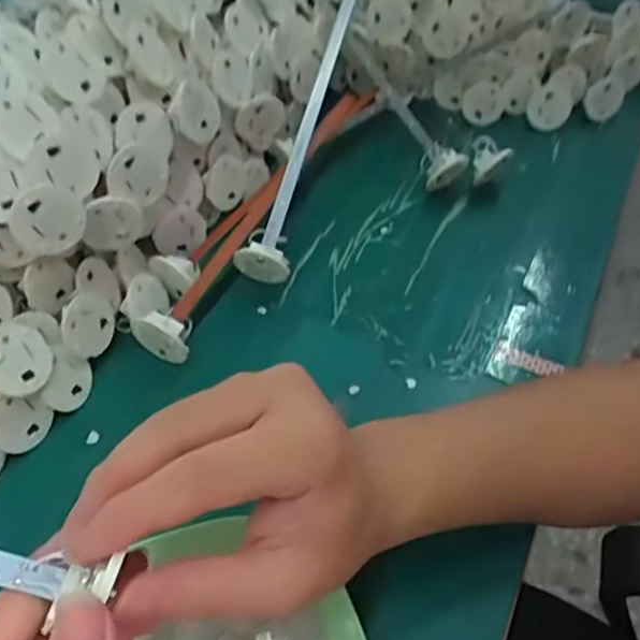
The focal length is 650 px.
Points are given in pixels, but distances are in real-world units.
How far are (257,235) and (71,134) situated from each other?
0.442 feet

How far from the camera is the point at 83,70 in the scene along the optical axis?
0.390 meters

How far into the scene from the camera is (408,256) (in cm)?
49.5

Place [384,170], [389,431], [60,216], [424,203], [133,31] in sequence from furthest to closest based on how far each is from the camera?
[384,170], [424,203], [133,31], [60,216], [389,431]

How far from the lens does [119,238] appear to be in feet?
1.311

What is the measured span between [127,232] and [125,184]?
0.031m

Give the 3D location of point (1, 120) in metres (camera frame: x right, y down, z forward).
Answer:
(-0.171, -0.107, 0.352)

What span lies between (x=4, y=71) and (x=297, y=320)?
8.98 inches

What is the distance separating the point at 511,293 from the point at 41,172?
1.013ft

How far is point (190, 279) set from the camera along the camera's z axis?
431mm

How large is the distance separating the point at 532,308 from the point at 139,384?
26.4 cm

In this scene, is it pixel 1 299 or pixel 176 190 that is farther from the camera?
pixel 176 190

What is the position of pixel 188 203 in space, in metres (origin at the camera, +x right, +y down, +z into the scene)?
(-0.097, -0.086, 0.479)

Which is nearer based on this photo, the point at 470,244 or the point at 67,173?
the point at 67,173

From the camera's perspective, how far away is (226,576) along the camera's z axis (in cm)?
21.1

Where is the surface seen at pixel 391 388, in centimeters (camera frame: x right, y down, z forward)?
(4.4, 4.2, 40.4)

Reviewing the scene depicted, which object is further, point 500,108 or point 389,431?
point 500,108

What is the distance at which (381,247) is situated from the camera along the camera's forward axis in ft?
1.628

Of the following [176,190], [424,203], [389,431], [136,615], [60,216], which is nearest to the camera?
[136,615]

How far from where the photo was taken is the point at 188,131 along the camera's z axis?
41.9 cm

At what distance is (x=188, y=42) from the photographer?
45.8 centimetres

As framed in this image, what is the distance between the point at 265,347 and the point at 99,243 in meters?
0.121

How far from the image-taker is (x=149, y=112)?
0.414 m
